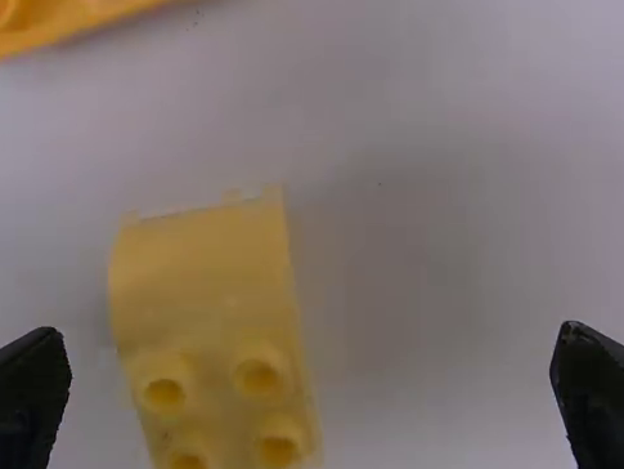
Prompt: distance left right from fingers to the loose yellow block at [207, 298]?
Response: 0.7 inches to the left, roughly.

